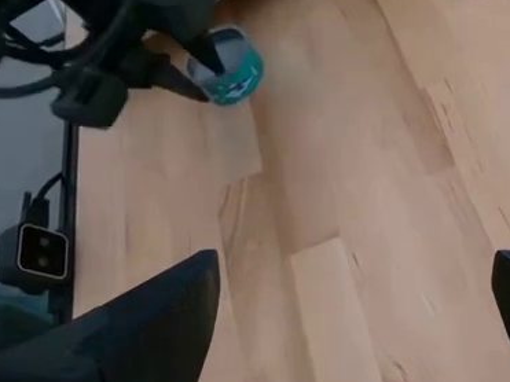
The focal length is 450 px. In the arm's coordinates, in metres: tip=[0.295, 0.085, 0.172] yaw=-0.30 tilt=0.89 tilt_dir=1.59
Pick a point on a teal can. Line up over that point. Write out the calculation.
Teal can: pixel (228, 88)
Going straight down, the gripper lands at: (449, 354)
Offset right in the image ~ -0.160 m
Offset up in the image ~ 0.228 m
Image right, in the arm's axes = (cos(yaw), sin(yaw)) = (cos(-0.30), sin(-0.30)) = (0.955, -0.296)
Image up, in the arm's axes = (-sin(yaw), cos(yaw)) = (0.296, 0.955)
Move = offset right * image right + offset up * image up = -0.160 * (0.955, -0.296) + 0.228 * (0.296, 0.955) = (-0.085, 0.265) m
New position = tip + move = (0.295, 0.085) + (-0.085, 0.265) = (0.210, 0.350) m
Length of the move = sqrt((-0.085)**2 + 0.265**2) = 0.278 m
Lined up already (within 0.02 m)? 0.278 >= 0.02, so no
